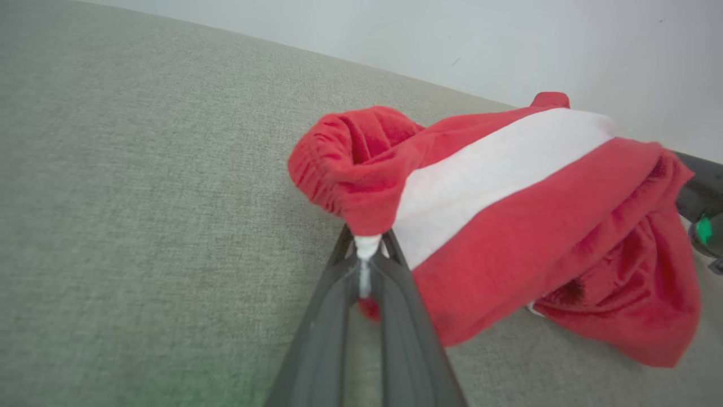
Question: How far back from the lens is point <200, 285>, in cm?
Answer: Around 9.8 cm.

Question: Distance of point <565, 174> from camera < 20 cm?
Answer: Yes

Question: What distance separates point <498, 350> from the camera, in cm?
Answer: Point <498, 350> sits about 11.5 cm away.

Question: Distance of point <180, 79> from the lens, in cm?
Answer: Roughly 17.3 cm from the viewpoint.

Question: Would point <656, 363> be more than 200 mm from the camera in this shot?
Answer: No

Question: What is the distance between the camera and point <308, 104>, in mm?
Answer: Depth: 193 mm.

